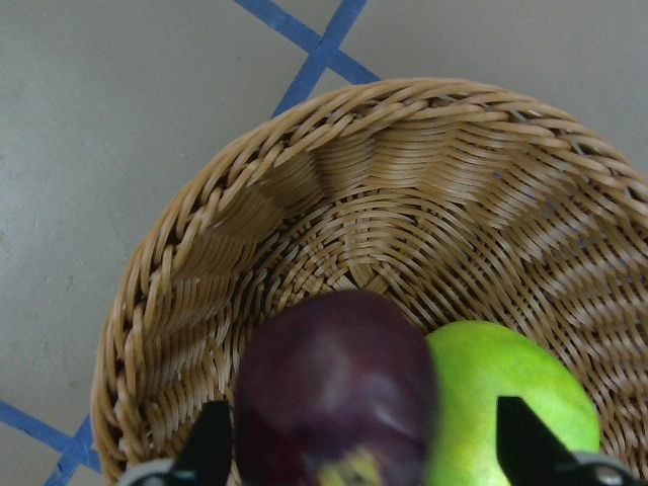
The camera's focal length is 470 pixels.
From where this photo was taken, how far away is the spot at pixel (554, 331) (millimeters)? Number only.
249
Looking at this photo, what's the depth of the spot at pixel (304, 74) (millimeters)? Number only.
225
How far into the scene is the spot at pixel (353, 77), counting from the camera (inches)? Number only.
8.9
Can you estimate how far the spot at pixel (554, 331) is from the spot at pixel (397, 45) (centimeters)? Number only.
16.8
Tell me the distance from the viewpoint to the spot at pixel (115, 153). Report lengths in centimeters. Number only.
22.2
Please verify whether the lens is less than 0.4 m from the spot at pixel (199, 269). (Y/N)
Y
